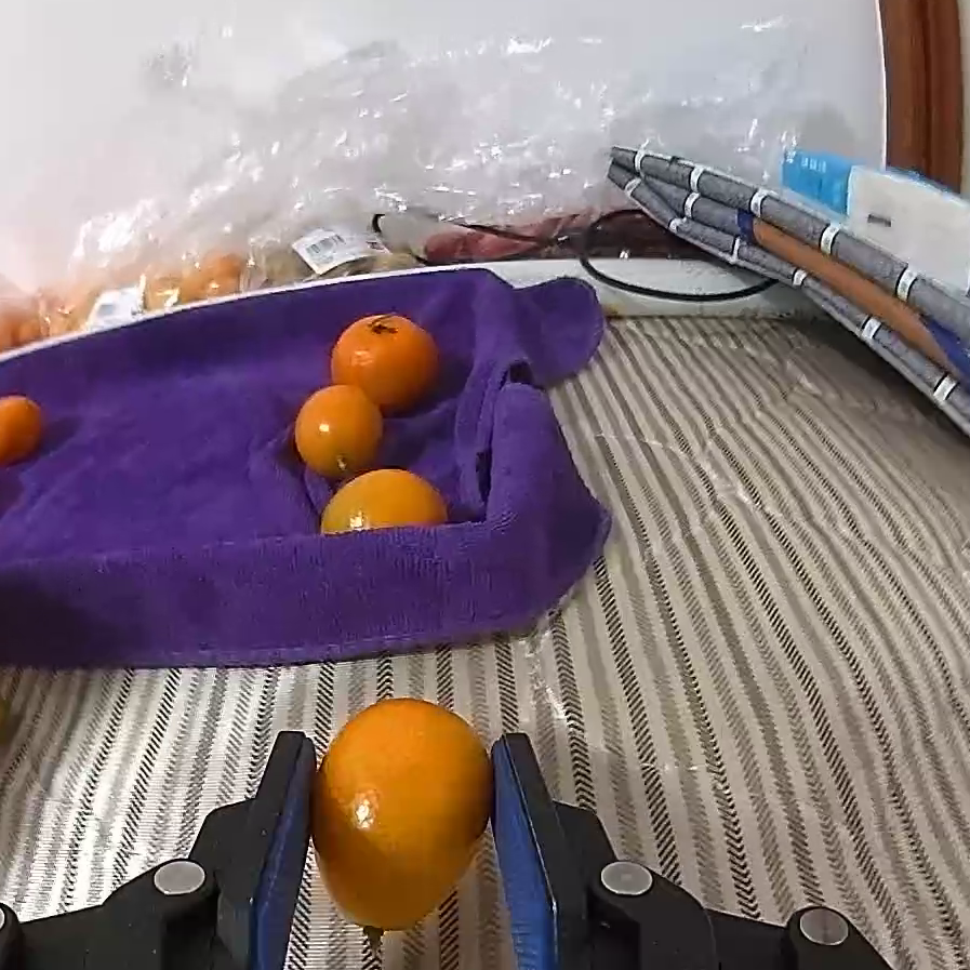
What's the minimum gripper opening that fits around the orange? Answer in m.

0.03 m

what depth is the orange at
Answer in m.

0.10 m

Camera distance of the purple towel? Answer in m.

0.24 m

depth from camera for the striped bed cover
Answer in m.

0.15 m

